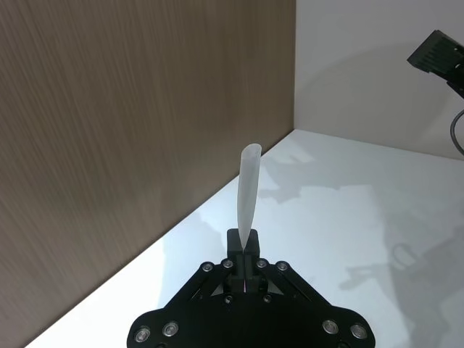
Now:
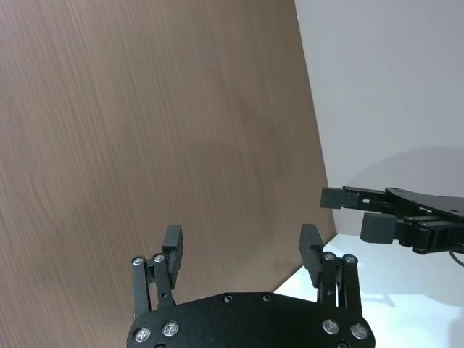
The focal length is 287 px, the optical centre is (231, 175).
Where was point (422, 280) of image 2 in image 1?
[369, 177]
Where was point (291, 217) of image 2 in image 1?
[254, 106]
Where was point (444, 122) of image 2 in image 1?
[440, 13]
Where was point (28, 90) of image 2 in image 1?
out of view
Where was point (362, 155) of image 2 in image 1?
[340, 44]
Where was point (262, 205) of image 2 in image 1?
[227, 90]
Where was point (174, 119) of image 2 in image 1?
out of view
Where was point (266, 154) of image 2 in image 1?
[237, 27]
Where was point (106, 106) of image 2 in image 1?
out of view
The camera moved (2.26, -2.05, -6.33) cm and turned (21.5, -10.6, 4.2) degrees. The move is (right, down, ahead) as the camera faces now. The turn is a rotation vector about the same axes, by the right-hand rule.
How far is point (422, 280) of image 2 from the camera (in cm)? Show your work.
Match in image 1: (369, 177)
Lens distortion: small
Corrected for the turn = (369, 177) rotated by (-21.5, 10.6, -4.2) degrees = (460, 283)
Disparity in x = 460 - 422 = 38 px
Pixels from centre = 460 - 231 = 229 px
Depth = (focal length * move right - pixels from centre * move ahead) / disparity = (287 * 2.26 - 229 * (-6.33)) / 38 = (648.62 - (-1449.57)) / 38 = 2098.19 / 38 = 55.2 cm
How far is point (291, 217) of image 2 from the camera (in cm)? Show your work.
Match in image 1: (254, 106)
Lens distortion: small
Corrected for the turn = (254, 106) rotated by (-21.5, 10.6, -4.2) degrees = (307, 211)
Disparity in x = 307 - 291 = 16 px
Pixels from centre = 307 - 231 = 76 px
Depth = (focal length * move right - pixels from centre * move ahead) / disparity = (287 * 2.26 - 76 * (-6.33)) / 16 = (648.62 - (-481.08)) / 16 = 1129.7 / 16 = 70.6 cm
